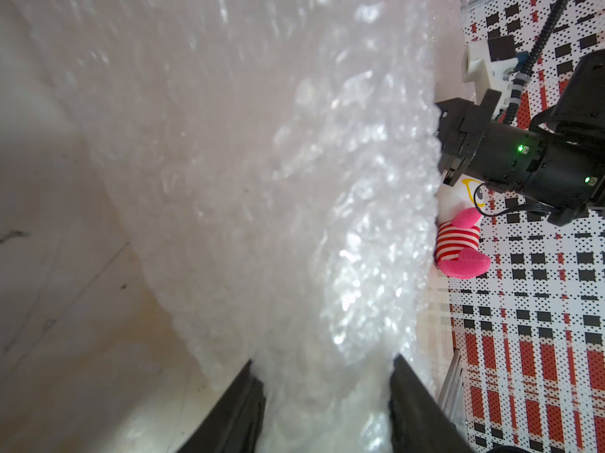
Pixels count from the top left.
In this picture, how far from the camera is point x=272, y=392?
7.7 centimetres.

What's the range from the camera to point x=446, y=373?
48.7 centimetres.

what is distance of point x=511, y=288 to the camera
51.0 centimetres.

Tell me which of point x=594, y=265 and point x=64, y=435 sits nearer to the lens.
Point x=64, y=435.

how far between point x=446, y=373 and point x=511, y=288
21.8 centimetres.

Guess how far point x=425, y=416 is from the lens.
6.2 centimetres.

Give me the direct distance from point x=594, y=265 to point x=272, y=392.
65.6 centimetres.

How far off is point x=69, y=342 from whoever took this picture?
8.1 centimetres.

